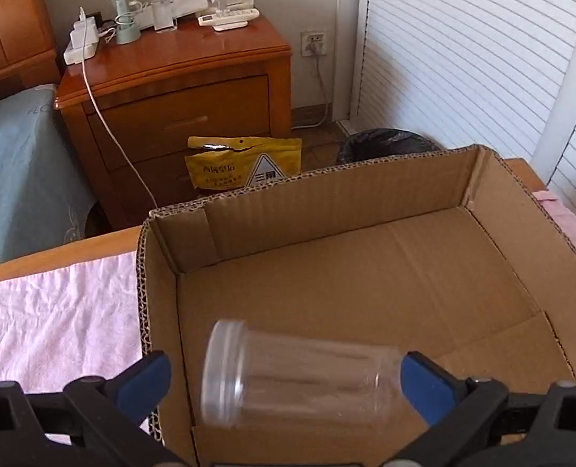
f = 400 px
Seen from the camera, point (312, 124) lies at a depth of 1365 mm.
The distance separating point (364, 92) and point (43, 113) is roughly 941 mm.
Checking point (43, 113) against point (524, 328), the one with less depth is point (524, 328).
From the viewpoint, point (78, 35) is farther than point (208, 446) by approximately 524 mm.
Point (364, 92) has a depth from the camera of 1208 mm.
Point (178, 120) appears at a camera distance of 770 mm.
A string stretched from point (524, 328) to point (178, 120) would measure 727 mm.
